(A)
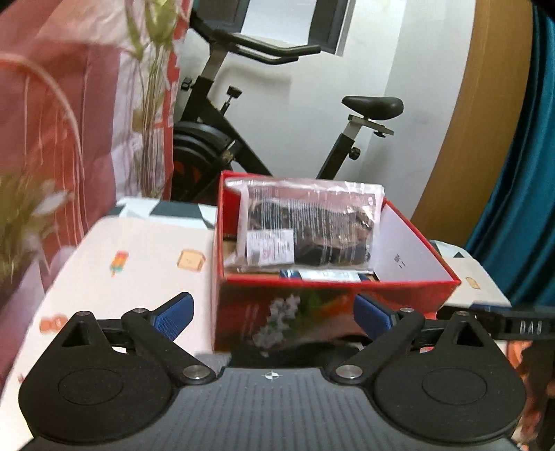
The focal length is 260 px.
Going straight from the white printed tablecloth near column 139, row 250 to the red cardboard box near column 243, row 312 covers 24.2 cm.
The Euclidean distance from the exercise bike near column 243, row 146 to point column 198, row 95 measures 25.3 cm.
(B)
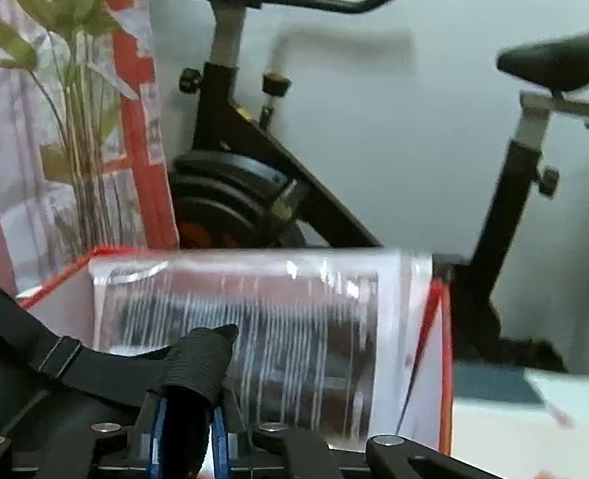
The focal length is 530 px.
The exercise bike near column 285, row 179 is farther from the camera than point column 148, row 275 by 63.8 cm.
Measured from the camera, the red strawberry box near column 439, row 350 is 35.4 cm away.
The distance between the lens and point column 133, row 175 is 91.4 cm.
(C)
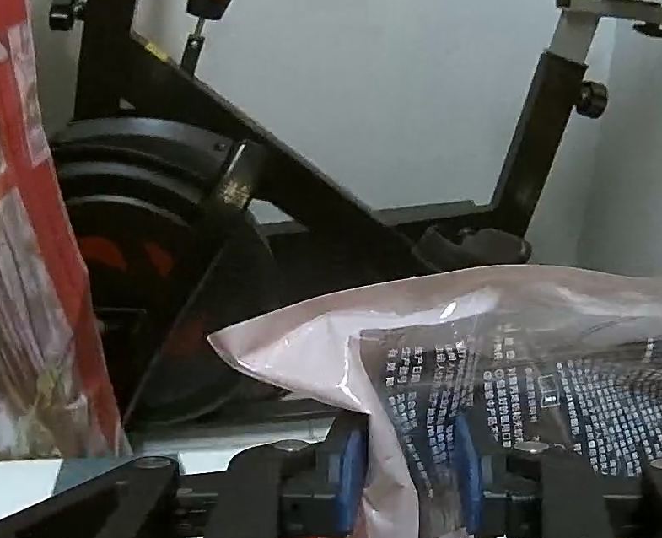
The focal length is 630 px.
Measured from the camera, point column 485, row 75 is 105.5 cm away.
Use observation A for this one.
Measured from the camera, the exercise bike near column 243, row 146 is 91.4 cm away.
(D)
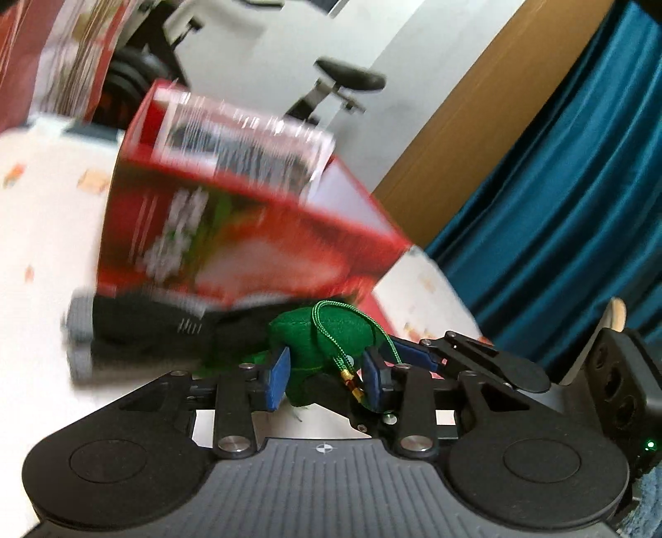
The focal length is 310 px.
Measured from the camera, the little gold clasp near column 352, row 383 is 13.2 cm away.
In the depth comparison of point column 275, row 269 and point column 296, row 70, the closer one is point column 275, row 269.
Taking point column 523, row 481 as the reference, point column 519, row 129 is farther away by 75.0 cm.
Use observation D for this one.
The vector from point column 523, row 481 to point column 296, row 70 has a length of 133.6 cm.
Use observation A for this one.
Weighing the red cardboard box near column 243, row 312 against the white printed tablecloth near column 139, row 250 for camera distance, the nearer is the red cardboard box.
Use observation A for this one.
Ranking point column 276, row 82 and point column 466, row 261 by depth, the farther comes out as point column 276, row 82.
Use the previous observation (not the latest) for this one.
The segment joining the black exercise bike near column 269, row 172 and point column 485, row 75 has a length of 48.7 cm.
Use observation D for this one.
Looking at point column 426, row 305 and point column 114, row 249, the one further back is point column 426, row 305.
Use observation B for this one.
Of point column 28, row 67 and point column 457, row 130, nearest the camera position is point column 28, row 67.
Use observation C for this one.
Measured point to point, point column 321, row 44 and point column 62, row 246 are 57.3 cm apart.
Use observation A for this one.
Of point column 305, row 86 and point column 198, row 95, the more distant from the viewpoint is point column 305, row 86.
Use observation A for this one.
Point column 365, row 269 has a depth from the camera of 42.5 cm.
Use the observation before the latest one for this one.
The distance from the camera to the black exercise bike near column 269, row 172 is 79.1 cm.
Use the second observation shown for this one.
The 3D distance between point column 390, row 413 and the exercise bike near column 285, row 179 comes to 72.9 cm.
